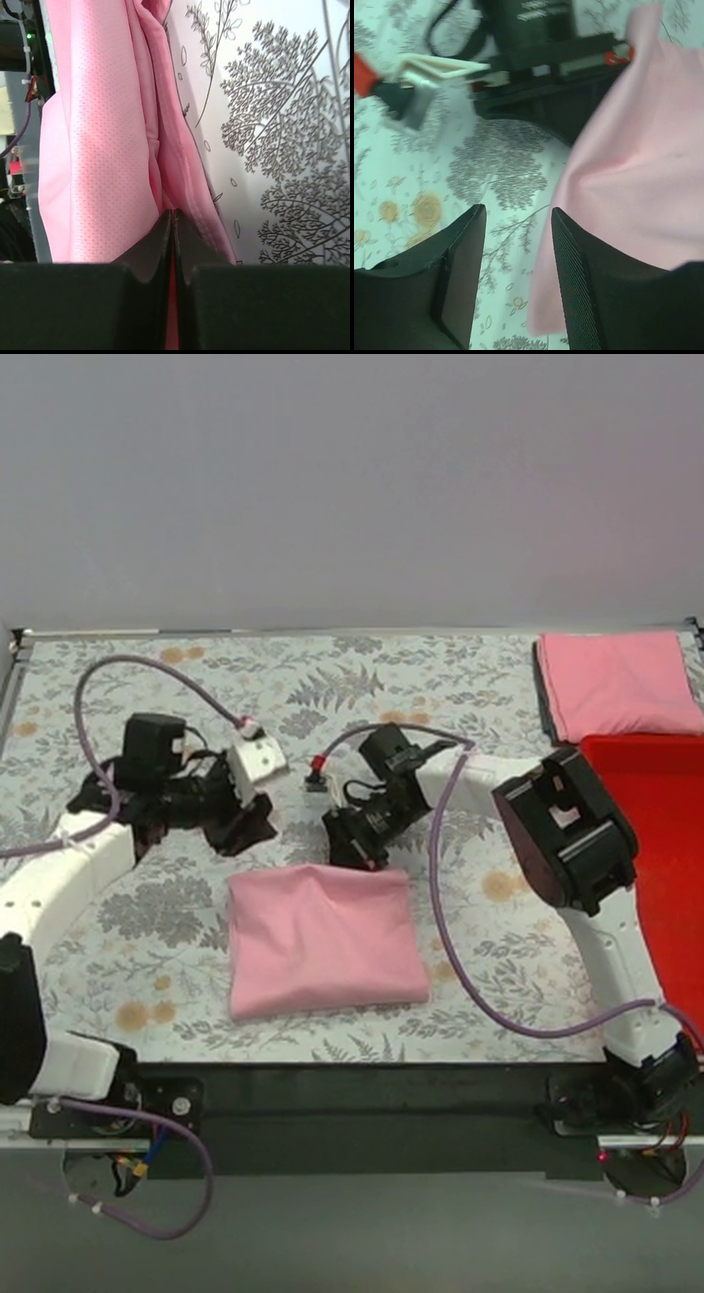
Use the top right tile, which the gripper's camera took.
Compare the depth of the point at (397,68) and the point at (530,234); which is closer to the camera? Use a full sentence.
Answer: In the depth comparison of the point at (397,68) and the point at (530,234), the closer one is the point at (397,68).
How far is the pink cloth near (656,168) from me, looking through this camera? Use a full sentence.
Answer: The z-distance from the camera to the pink cloth near (656,168) is 220 millimetres.
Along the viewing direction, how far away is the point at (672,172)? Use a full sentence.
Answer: The point at (672,172) has a depth from the camera of 218 millimetres.
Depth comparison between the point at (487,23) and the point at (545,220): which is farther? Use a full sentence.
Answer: Between the point at (487,23) and the point at (545,220), the one lying at greater depth is the point at (545,220).
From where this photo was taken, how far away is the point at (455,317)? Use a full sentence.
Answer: Measured from the camera, the point at (455,317) is 83 millimetres away.
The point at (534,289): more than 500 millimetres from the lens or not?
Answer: no
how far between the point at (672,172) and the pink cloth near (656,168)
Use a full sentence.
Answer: The 3D distance between the point at (672,172) and the pink cloth near (656,168) comes to 12 millimetres.
